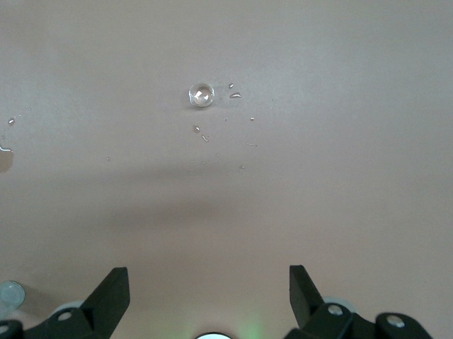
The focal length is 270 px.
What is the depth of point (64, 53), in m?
0.596
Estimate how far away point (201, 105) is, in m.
0.613
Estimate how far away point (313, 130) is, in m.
0.619
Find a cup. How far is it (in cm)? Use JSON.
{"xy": [202, 94], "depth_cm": 60.9}
